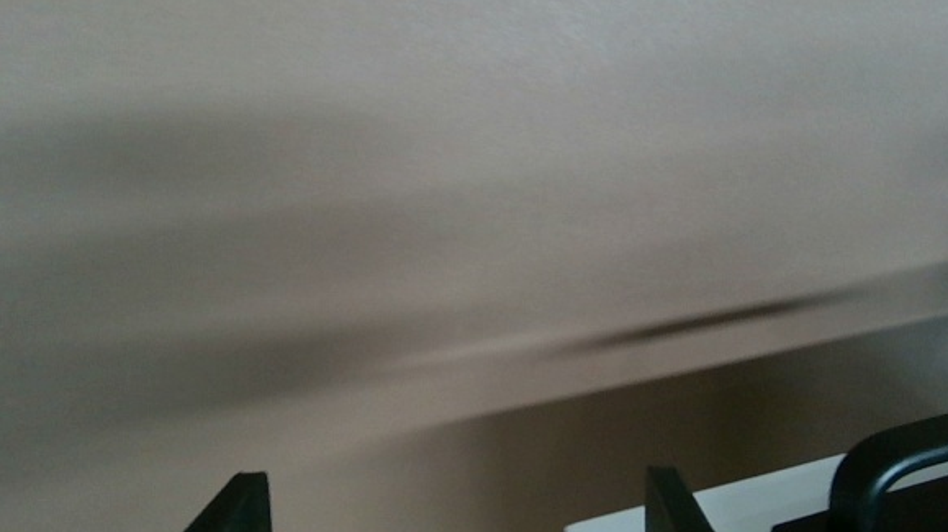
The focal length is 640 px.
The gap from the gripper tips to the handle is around 13.4 centimeters.
